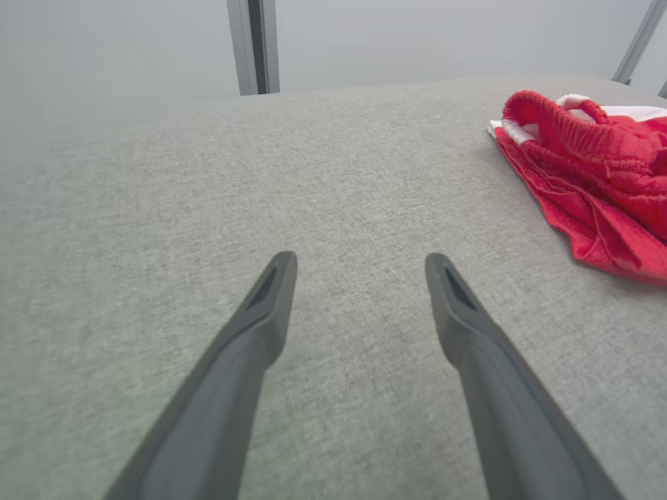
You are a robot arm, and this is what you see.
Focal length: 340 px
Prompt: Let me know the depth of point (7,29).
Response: 42 cm

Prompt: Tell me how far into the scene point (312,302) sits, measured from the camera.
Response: 13 cm

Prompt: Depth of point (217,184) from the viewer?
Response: 18 cm

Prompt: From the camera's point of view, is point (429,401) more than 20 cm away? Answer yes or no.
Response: no

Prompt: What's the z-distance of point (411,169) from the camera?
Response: 19 cm

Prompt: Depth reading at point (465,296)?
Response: 8 cm

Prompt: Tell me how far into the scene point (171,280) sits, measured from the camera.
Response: 14 cm

